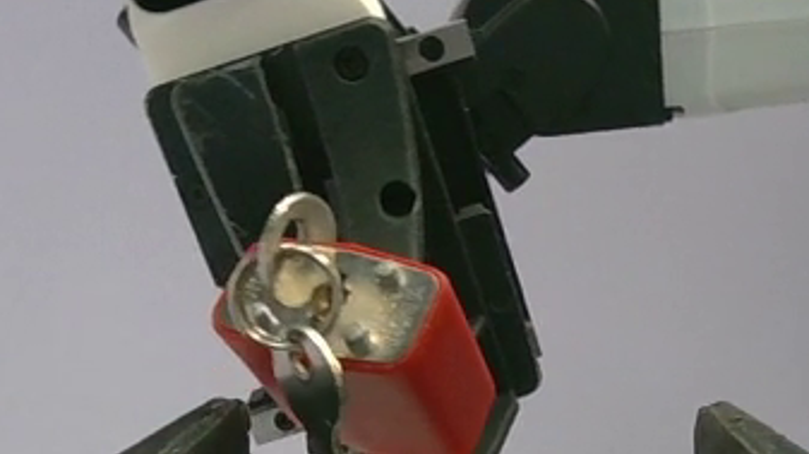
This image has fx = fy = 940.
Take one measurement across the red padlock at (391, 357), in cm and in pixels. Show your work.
True size ≈ 4.2 cm
Endpoints: (230, 277), (490, 407)
Size in pixels = √((490 − 230)² + (407 − 277)²) = 291 px
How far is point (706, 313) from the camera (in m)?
0.692
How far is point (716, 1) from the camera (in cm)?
28.9
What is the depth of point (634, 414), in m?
0.716
